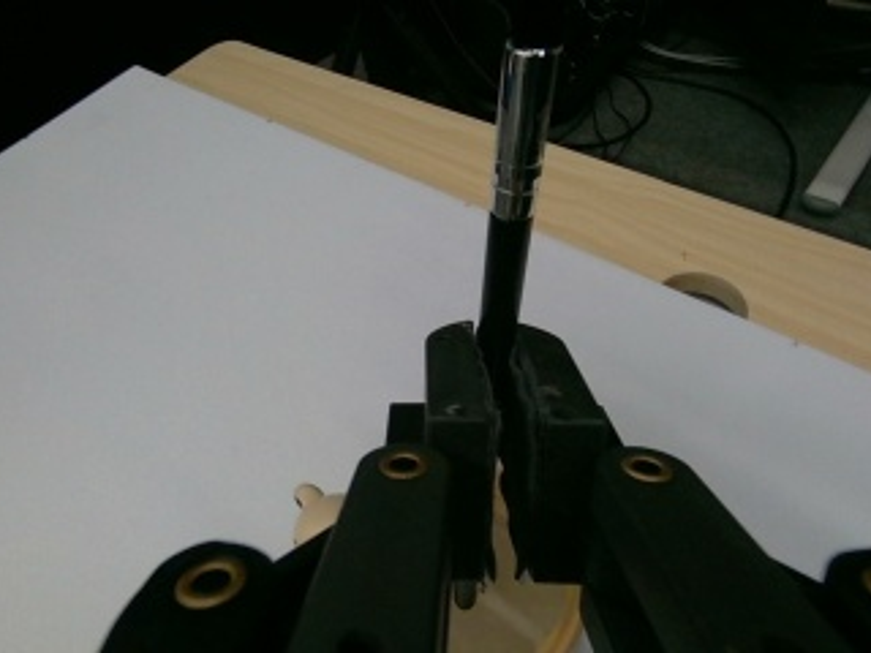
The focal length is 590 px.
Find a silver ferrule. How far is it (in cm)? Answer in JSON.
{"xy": [529, 61], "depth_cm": 7.1}
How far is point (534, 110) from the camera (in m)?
0.07
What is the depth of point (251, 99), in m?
0.53
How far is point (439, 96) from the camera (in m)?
1.37
